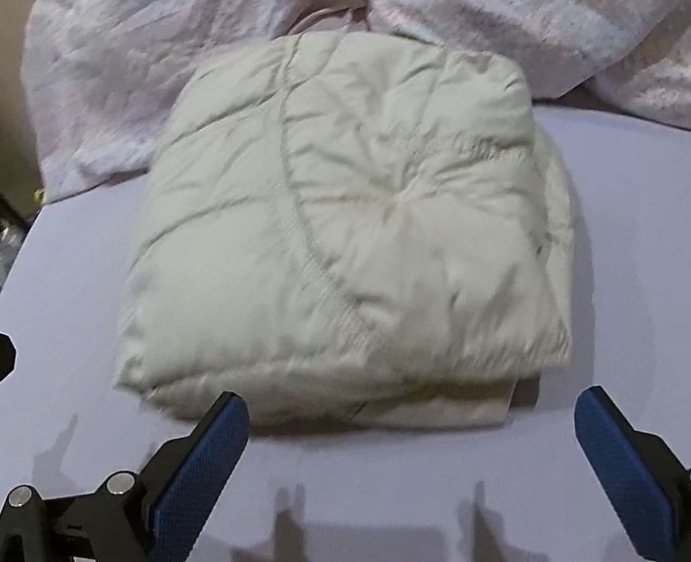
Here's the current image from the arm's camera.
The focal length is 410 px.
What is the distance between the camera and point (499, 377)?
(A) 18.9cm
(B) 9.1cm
A
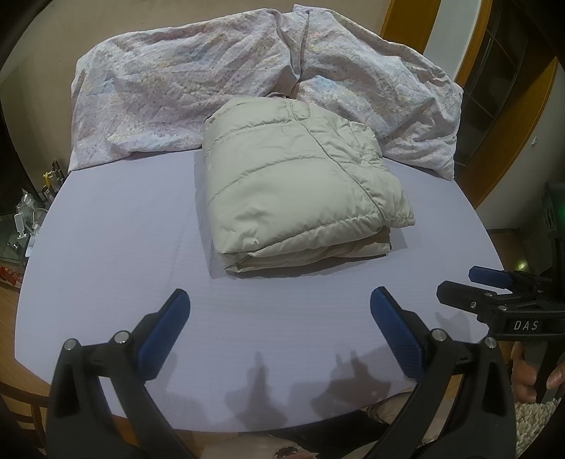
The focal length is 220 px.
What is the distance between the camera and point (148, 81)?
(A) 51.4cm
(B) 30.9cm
B
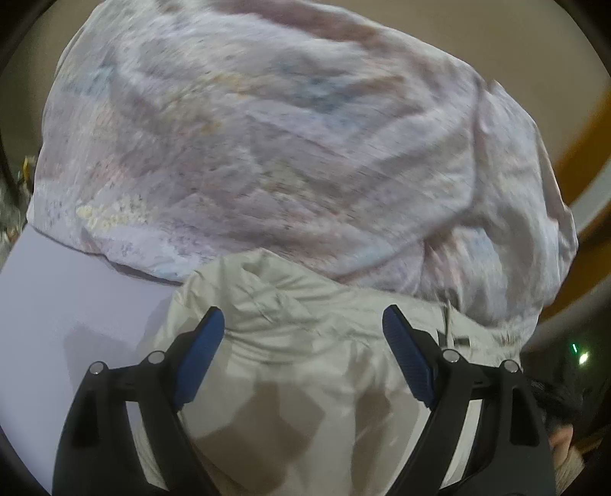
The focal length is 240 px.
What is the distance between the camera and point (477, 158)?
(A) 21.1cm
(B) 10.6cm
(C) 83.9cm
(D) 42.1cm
A
